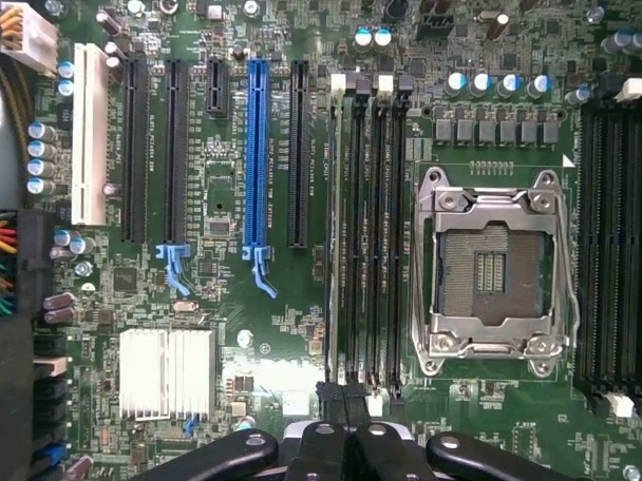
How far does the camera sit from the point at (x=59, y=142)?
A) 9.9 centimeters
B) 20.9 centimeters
B
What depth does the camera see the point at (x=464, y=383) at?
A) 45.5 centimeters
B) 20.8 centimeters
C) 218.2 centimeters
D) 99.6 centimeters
B
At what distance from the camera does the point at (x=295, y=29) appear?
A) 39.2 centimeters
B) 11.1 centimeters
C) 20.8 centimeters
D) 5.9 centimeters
C
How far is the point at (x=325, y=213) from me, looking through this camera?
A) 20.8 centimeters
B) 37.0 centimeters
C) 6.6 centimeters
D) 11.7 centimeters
A
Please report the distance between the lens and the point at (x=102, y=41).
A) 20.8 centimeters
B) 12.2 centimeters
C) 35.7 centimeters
A
